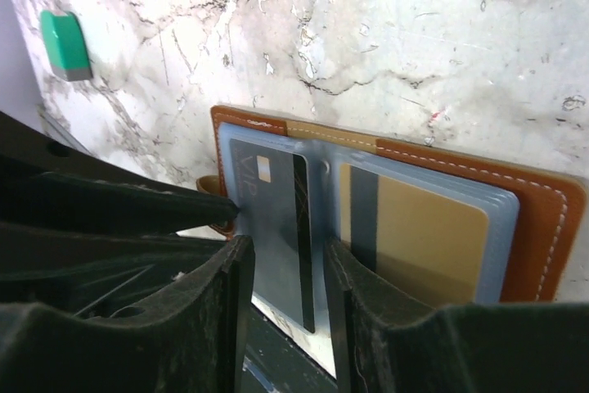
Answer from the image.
Input: Counting the leather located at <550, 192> and the dark grey credit card located at <271, 171>, how many lie further right in the image than the dark grey credit card located at <271, 171>: none or one?
1) one 2) none
Output: 1)
Input: Which side of the leather, left or right from the camera's view, is nearer to the dark grey credit card located at <271, 171> for a hand to reach in?
1) left 2) right
Output: 1)
